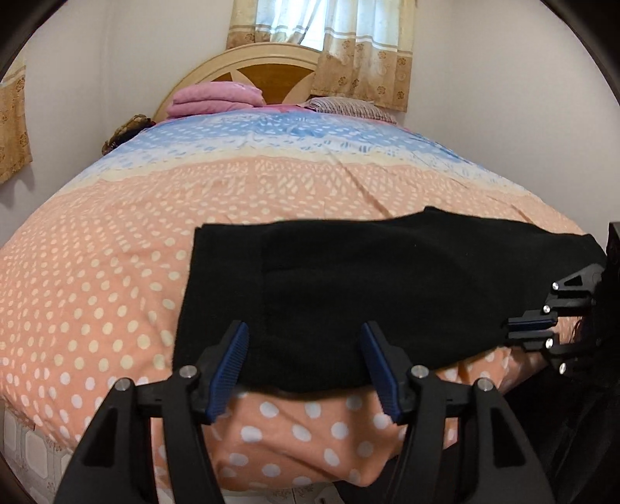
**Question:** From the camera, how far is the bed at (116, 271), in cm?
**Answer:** 16.3 centimetres

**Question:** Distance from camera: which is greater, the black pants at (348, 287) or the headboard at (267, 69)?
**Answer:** the headboard

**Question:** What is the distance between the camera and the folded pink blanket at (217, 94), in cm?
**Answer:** 106.3 centimetres

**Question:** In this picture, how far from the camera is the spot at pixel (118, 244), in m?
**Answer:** 0.189 metres

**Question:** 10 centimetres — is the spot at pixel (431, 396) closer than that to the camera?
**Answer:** yes

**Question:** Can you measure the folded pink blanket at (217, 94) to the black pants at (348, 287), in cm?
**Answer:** 146.1 centimetres

